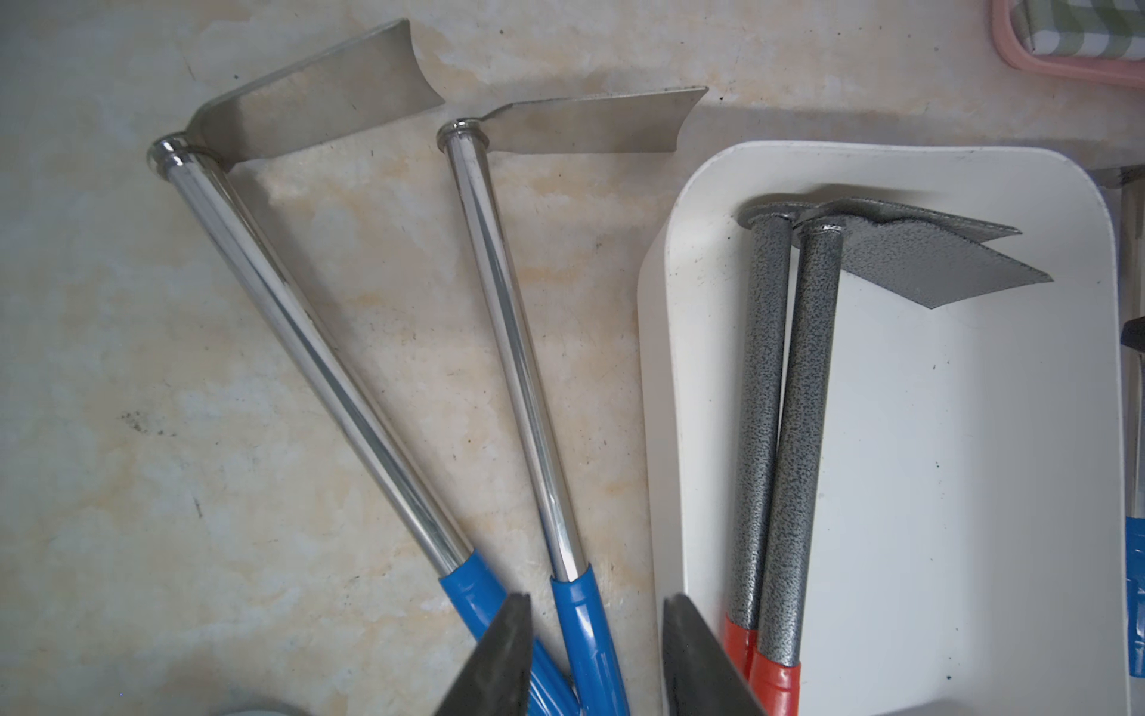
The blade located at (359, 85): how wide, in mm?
Approx. 42 mm

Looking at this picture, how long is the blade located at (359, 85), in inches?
Approx. 4.4 in

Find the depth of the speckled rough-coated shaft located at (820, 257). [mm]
Approx. 226 mm

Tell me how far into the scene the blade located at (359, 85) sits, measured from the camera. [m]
Approx. 0.197 m

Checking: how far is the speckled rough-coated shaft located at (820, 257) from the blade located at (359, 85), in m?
Approx. 0.256 m

